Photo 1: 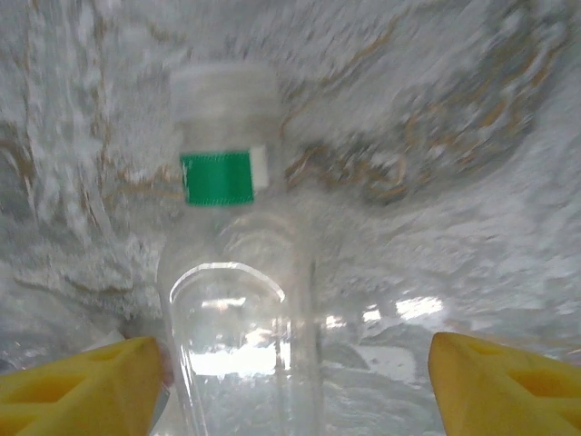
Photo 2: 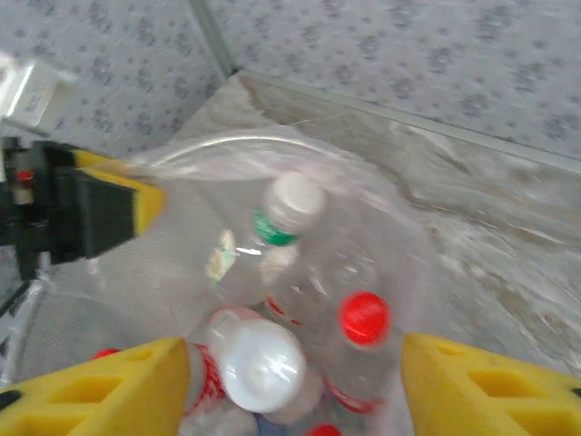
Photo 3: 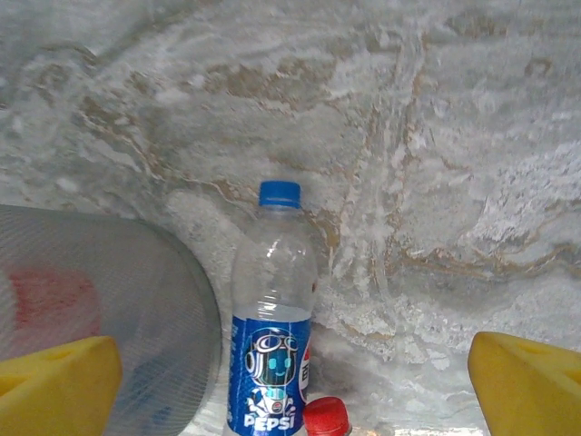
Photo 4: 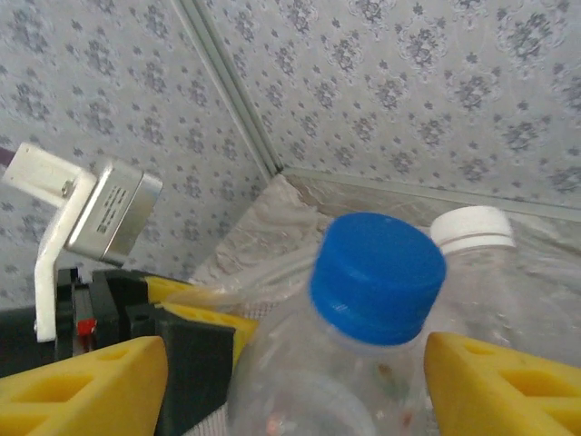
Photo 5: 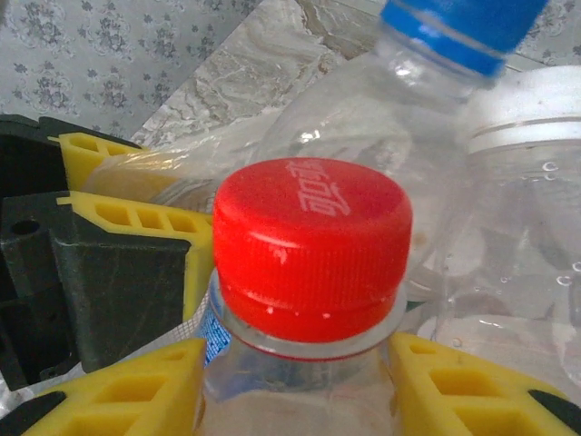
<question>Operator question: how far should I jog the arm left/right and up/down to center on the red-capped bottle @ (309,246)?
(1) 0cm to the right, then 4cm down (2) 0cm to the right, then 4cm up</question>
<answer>2</answer>
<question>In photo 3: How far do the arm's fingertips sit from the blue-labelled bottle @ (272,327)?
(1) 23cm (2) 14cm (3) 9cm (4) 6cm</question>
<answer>2</answer>
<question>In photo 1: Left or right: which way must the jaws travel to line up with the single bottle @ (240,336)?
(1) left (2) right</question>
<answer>1</answer>
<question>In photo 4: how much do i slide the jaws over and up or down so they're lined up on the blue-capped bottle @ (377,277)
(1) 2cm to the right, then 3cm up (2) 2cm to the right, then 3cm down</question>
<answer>1</answer>
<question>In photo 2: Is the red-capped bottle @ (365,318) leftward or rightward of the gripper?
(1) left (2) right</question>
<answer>2</answer>
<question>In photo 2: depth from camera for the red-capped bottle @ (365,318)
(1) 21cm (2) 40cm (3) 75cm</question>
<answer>1</answer>
